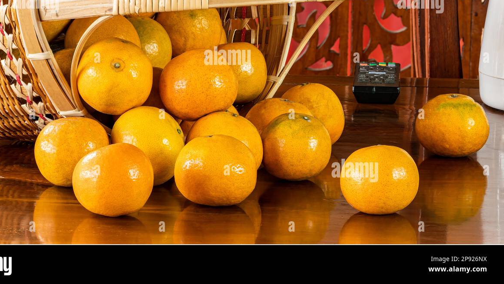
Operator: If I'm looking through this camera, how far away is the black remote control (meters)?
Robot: About 1.093 metres.
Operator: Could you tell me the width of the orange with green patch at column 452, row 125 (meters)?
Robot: About 0.068 metres.
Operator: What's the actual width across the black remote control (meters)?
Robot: About 0.049 metres.
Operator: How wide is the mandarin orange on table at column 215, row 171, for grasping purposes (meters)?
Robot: About 0.064 metres.
